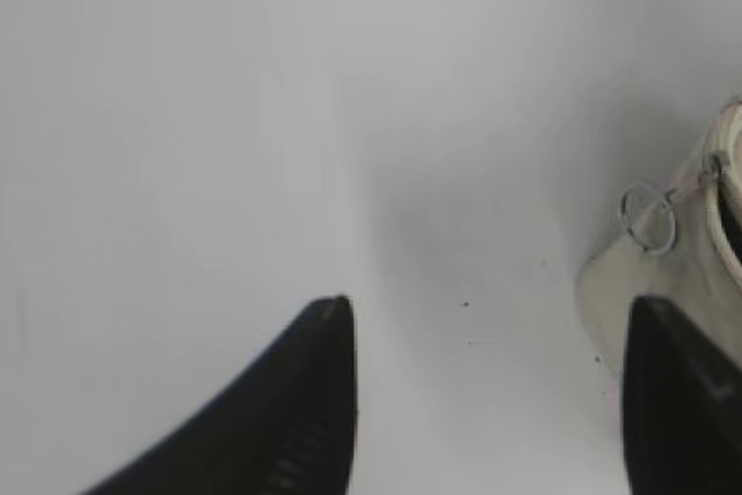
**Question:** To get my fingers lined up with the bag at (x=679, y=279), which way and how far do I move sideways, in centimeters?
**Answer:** right 7.5

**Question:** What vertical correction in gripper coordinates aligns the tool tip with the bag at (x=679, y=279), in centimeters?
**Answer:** down 9.3

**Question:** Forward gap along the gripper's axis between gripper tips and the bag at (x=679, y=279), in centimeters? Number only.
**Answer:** 18.2

